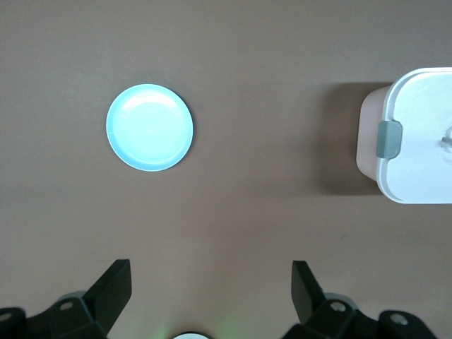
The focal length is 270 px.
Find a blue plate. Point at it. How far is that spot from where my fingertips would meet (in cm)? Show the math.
Where the fingertips would meet: pixel (211, 276), depth ≈ 16.4 cm
Blue plate: pixel (149, 127), depth ≈ 59.5 cm
Forward = object depth − fingertip depth = 59.5 − 16.4 = 43.1 cm
Right of the fingertips ≈ -16.1 cm
Down from the fingertips ≈ -16.0 cm
Straight-line distance = √(forward² + right² + down²) = √(43.1² + (-16.1)² + (-16.0)²) = 48.7 cm
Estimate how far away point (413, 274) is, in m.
0.70
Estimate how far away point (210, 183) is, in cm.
63.3
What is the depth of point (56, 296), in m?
0.68
